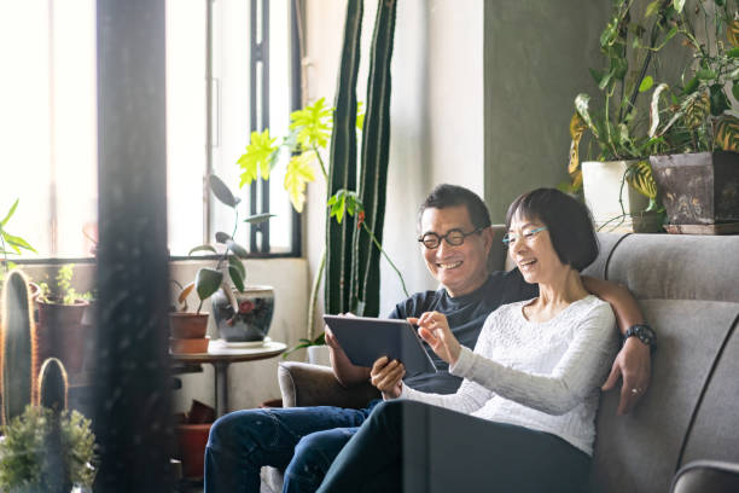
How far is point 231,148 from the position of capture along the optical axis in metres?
2.67

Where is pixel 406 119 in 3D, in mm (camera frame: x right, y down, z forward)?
(124, -430, 2514)

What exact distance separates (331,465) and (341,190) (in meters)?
1.10

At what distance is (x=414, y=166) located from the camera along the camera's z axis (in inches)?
98.2

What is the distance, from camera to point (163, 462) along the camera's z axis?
0.76 feet

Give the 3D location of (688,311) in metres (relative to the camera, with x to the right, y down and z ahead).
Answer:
(0.57, 0.11, 1.32)

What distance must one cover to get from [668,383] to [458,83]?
1.27 m

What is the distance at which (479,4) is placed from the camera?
2.20m

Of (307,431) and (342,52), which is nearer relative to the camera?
(307,431)

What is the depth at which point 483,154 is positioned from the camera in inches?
86.7

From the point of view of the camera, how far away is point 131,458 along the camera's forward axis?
9.2 inches

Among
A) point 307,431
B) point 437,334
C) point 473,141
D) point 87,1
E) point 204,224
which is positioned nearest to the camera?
point 87,1

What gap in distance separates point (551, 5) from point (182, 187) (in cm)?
212

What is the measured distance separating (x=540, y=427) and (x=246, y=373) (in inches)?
65.8

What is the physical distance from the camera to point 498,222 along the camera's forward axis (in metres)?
2.21

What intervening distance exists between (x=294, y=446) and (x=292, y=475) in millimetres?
139

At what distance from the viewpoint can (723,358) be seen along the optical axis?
1.23 metres

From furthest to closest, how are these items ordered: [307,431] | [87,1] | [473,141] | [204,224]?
[204,224]
[473,141]
[307,431]
[87,1]

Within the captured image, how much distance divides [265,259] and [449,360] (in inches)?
68.4

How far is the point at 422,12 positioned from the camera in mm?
2436

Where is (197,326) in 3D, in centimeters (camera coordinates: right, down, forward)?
(-33, 15, 141)

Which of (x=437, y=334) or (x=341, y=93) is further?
(x=341, y=93)

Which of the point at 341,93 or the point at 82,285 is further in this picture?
the point at 341,93
